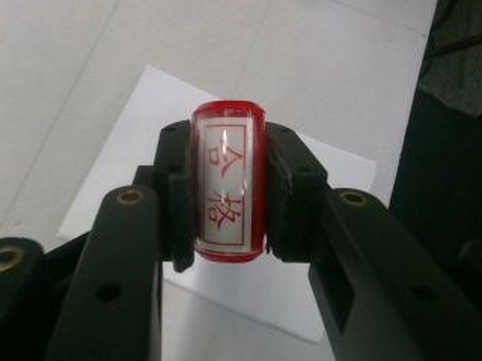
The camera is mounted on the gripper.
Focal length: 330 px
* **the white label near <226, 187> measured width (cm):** 1.5
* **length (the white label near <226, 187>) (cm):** 4.0
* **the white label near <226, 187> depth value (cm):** 9.6
